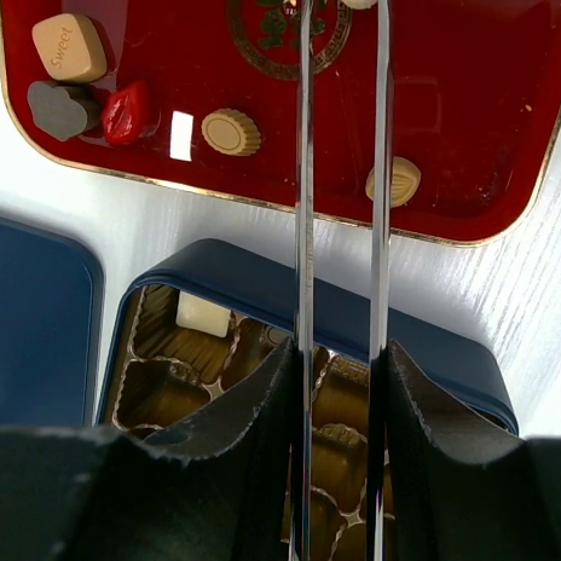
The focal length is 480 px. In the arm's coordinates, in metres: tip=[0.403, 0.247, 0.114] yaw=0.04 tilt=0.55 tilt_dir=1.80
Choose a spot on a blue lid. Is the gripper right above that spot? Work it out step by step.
Blue lid: pixel (30, 283)
Going straight down, the gripper lands at: (364, 263)
Offset right in the picture ≈ -0.187 m
Offset up in the picture ≈ -0.019 m
Picture right, in the arm's axes = (cos(yaw), sin(yaw)) = (cos(0.04), sin(0.04)) = (0.999, 0.040)
Picture up, in the arm's axes = (-sin(yaw), cos(yaw)) = (-0.040, 0.999)
Move = offset right × picture right + offset up × picture up = -0.187 × (0.999, 0.040) + (-0.019) × (-0.040, 0.999) = (-0.186, -0.026) m
Goal = tip + move = (0.403, 0.247) + (-0.186, -0.026) = (0.217, 0.221) m
Length of the move = √((-0.186)² + (-0.026)²) = 0.188 m
Lined up (within 0.02 m)? 0.188 ≥ 0.02, so no
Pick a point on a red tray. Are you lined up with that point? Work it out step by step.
Red tray: pixel (485, 67)
Going straight down, the gripper lands at: (364, 263)
Offset right in the picture ≈ 0.051 m
Offset up in the picture ≈ 0.090 m
Picture right, in the arm's axes = (cos(yaw), sin(yaw)) = (cos(0.04), sin(0.04)) = (0.999, 0.040)
Picture up, in the arm's axes = (-sin(yaw), cos(yaw)) = (-0.040, 0.999)
Move = offset right × picture right + offset up × picture up = 0.051 × (0.999, 0.040) + 0.090 × (-0.040, 0.999) = (0.047, 0.092) m
Goal = tip + move = (0.403, 0.247) + (0.047, 0.092) = (0.450, 0.339) m
Length of the move = √(0.047² + 0.092²) = 0.103 m
Lined up (within 0.02 m)? 0.103 ≥ 0.02, so no
